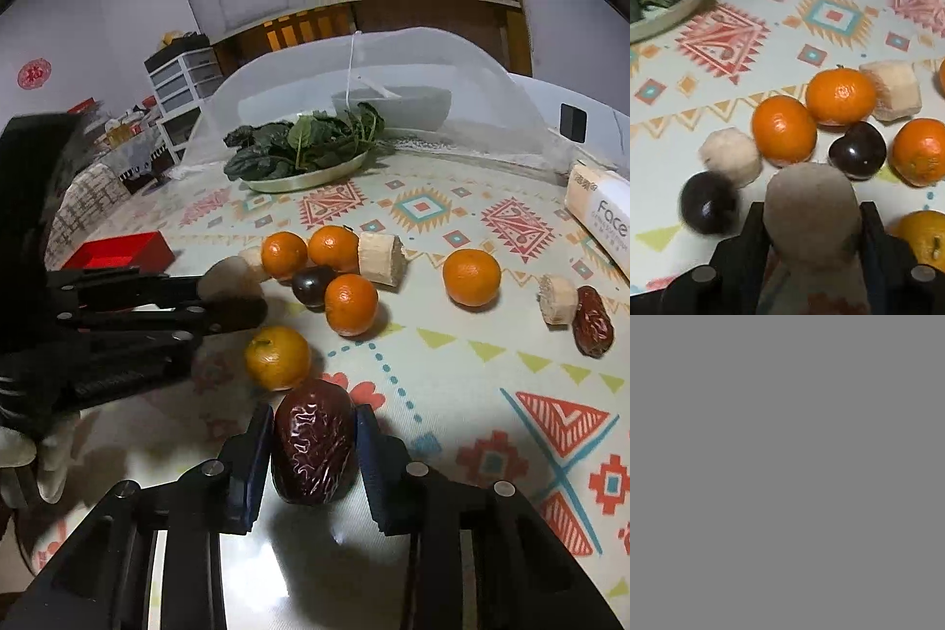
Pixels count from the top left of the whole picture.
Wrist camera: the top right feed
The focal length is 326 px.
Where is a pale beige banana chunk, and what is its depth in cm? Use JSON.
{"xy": [811, 216], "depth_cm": 9.7}
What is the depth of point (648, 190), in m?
0.152
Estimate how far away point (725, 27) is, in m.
0.241
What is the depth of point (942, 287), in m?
0.070
